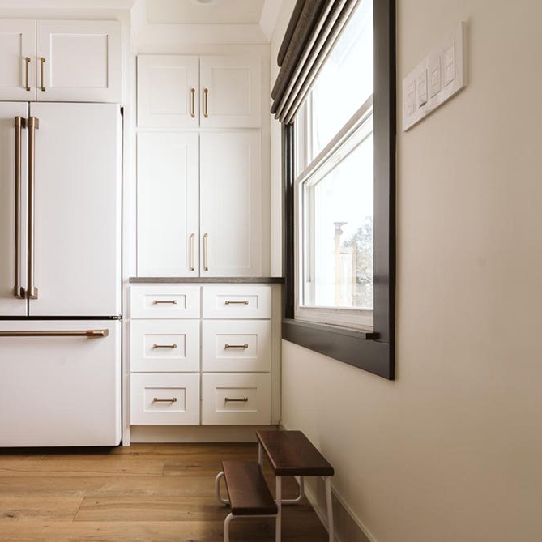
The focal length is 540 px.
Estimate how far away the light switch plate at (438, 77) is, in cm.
103.8
